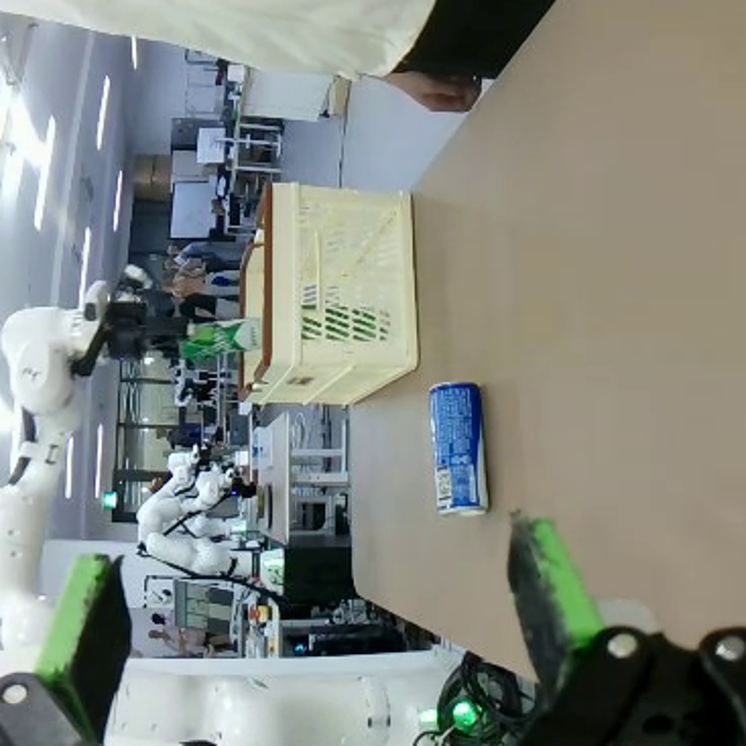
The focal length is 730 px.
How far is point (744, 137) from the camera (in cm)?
37.5
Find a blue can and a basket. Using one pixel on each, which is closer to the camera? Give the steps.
Blue can: pixel (454, 403), depth ≈ 74.0 cm
Basket: pixel (328, 277), depth ≈ 95.1 cm
Depths: 74.0 < 95.1
Closer to the camera: blue can
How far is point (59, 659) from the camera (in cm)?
10.4
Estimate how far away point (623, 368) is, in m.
0.508
